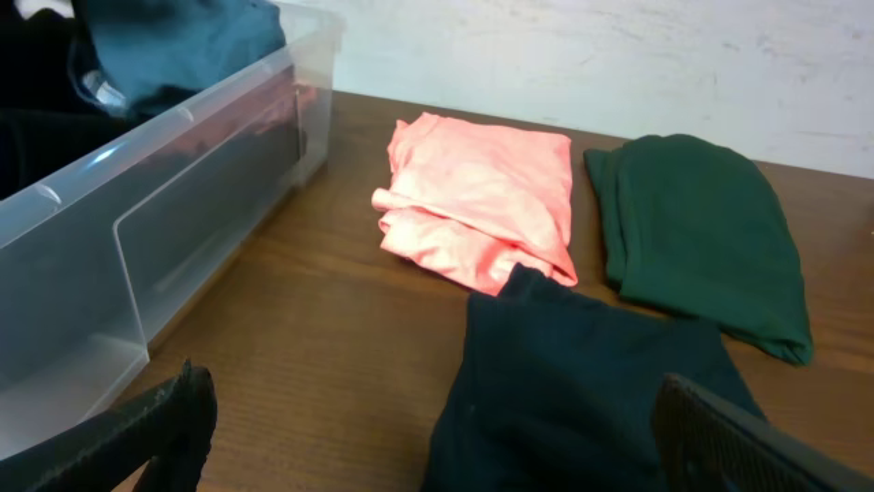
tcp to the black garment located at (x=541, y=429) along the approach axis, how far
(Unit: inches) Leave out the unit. 3.6
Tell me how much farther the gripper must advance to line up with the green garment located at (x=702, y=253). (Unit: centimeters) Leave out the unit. 23.5
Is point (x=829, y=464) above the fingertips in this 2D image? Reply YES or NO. NO.
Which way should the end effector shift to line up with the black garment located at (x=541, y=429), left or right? right
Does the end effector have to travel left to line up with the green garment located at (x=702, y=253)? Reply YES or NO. NO.
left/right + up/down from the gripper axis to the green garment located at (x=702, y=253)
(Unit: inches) 8.1 right, 3.0 down
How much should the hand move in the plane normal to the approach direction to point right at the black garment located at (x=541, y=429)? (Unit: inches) 2.1 right, 4.2 down
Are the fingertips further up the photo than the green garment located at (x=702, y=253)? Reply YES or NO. NO.
